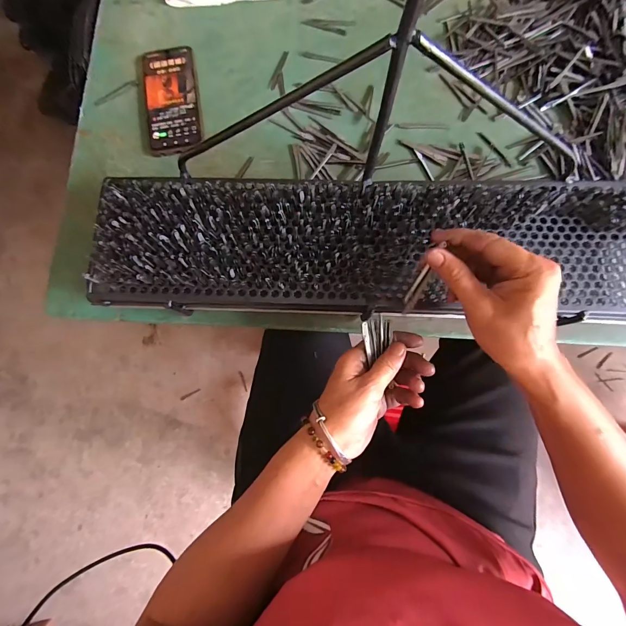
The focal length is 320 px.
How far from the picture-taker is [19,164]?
4.359 ft

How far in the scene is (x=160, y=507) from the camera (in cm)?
96.1

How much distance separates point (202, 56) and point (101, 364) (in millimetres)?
941

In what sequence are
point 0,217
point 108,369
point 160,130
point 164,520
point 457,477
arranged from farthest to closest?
1. point 0,217
2. point 108,369
3. point 164,520
4. point 160,130
5. point 457,477

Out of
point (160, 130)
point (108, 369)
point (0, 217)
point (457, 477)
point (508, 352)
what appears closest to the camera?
point (508, 352)

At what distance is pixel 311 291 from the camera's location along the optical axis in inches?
12.99

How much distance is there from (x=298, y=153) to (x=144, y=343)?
853 mm

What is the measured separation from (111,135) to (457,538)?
644 mm

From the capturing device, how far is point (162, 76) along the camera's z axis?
0.46 metres

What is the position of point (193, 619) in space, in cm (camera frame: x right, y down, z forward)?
(-9.0, 23.2, 24.0)

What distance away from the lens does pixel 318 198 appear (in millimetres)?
332

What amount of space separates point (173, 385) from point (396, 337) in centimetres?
86.8

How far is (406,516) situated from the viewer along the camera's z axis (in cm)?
30.7

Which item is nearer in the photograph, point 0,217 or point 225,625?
point 225,625

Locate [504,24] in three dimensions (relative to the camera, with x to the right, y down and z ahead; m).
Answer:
(0.265, -0.400, 0.440)

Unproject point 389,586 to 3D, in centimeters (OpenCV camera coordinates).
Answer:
(5.4, 19.3, 22.4)

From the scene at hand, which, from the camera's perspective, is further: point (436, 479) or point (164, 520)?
point (164, 520)

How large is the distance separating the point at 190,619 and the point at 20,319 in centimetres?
116.1

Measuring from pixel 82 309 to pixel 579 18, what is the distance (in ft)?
2.50

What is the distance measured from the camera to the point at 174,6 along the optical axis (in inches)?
19.04

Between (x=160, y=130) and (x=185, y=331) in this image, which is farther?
(x=185, y=331)

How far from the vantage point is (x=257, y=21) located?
0.48 m

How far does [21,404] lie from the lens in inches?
40.02
